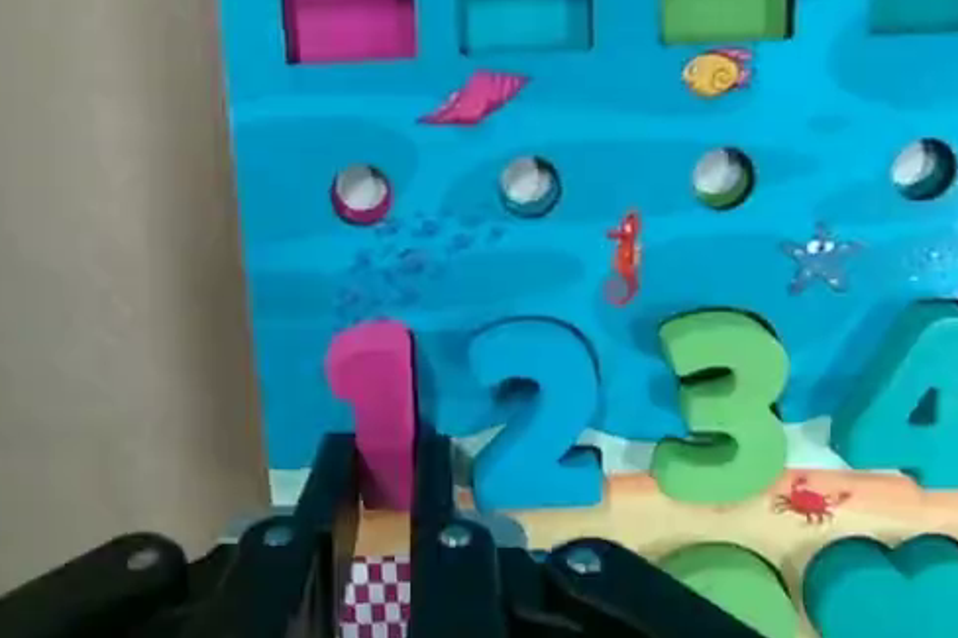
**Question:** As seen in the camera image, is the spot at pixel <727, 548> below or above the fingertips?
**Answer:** below

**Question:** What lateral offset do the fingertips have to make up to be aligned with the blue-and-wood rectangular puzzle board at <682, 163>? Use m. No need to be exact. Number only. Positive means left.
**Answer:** -0.06

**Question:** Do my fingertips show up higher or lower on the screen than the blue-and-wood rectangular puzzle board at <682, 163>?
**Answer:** lower

